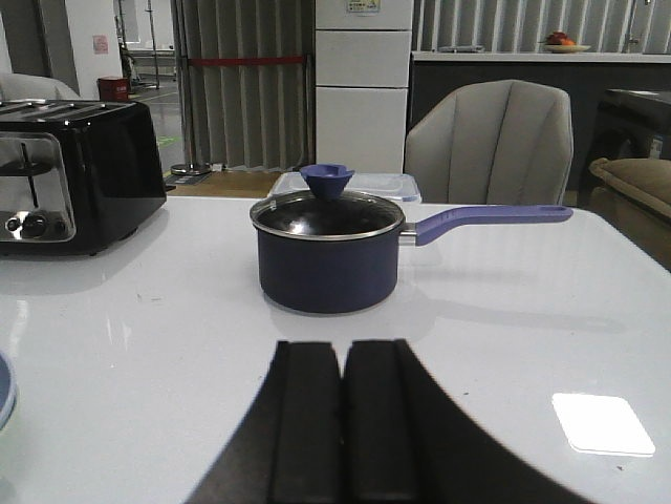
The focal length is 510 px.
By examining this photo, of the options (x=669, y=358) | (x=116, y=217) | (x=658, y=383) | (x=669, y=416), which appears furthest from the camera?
(x=116, y=217)

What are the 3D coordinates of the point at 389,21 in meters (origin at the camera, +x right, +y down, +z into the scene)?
(0.348, -1.324, 3.154)

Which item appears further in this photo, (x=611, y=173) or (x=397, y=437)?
(x=611, y=173)

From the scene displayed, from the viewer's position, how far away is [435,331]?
51.8 cm

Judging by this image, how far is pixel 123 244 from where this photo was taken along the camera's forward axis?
28.59 inches

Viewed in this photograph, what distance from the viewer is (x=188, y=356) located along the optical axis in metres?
0.473

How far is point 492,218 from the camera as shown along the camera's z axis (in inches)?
22.11

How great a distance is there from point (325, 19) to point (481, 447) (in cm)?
342.9

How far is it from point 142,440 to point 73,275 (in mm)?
328

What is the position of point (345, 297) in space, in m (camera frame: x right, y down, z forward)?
(0.014, 0.060, 0.538)

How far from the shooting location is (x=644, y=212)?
4.969ft

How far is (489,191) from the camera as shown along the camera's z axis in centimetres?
163.0

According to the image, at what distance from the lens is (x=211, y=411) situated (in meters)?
0.404

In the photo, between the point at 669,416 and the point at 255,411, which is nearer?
the point at 255,411

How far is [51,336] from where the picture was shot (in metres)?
0.504

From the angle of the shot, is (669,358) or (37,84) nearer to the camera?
(669,358)

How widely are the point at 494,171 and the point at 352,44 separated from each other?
1956 mm

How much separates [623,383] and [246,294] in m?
0.379

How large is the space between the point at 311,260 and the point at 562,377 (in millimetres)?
250

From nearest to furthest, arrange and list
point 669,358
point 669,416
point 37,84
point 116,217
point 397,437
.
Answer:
1. point 397,437
2. point 669,416
3. point 669,358
4. point 116,217
5. point 37,84

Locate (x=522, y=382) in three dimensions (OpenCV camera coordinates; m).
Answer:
(0.162, 0.121, 0.442)

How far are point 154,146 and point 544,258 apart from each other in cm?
60.1

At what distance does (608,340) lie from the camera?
50.6cm
